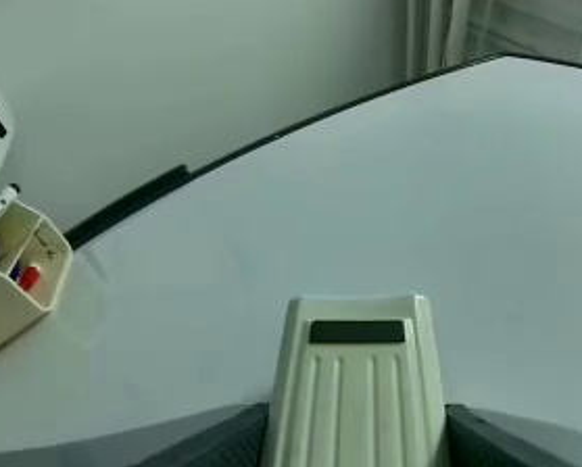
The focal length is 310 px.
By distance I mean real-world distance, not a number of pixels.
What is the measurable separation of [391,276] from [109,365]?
0.605ft

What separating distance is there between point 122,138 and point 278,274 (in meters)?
1.820

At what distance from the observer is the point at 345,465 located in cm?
7.1

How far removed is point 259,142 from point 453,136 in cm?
23.8

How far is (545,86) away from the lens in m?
0.301

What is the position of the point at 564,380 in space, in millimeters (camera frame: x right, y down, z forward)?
(103, 57, 86)

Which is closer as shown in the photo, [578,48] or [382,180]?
[382,180]

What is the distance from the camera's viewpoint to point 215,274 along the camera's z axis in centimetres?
22.1

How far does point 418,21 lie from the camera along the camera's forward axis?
1.606m

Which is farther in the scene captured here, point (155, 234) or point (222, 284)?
point (155, 234)

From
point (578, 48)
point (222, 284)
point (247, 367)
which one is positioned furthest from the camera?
point (578, 48)

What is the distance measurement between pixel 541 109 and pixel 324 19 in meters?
1.764

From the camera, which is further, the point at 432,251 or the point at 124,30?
the point at 124,30

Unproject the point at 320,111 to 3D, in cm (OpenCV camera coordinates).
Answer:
(17.6, -81.9, 205.2)

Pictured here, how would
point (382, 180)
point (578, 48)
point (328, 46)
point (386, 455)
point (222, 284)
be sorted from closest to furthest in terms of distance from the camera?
point (386, 455) < point (222, 284) < point (382, 180) < point (578, 48) < point (328, 46)

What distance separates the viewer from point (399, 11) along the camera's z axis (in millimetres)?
1719

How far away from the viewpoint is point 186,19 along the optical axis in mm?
1415

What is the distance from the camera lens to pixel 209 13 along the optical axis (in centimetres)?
143.1

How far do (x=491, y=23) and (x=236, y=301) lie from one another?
2156mm

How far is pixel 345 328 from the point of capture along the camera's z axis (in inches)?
4.01

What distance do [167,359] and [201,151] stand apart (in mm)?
1898

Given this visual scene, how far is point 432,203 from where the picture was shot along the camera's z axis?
0.198 m

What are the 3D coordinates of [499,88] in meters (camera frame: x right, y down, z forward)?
(0.257, -0.192, 0.328)
